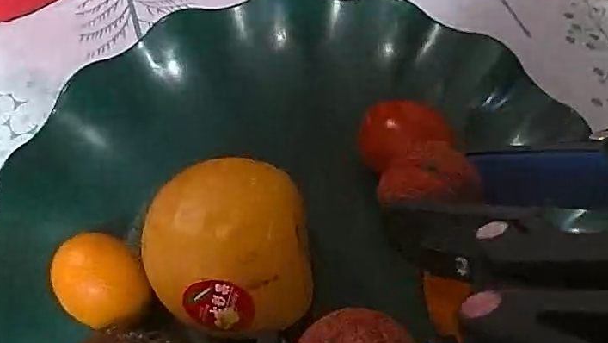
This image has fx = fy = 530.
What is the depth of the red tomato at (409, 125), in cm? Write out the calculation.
Physical size ~ 3.2 cm
Endpoints: (358, 146), (440, 114)
Apparent size = sqrt((440 - 358)**2 + (146 - 114)**2) = 88 px
Distance from the camera = focal length * physical size / apparent size = 530 * 3.2 / 88 = 19.3 cm
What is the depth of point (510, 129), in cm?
19.9
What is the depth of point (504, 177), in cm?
15.3
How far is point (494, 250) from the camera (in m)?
0.099
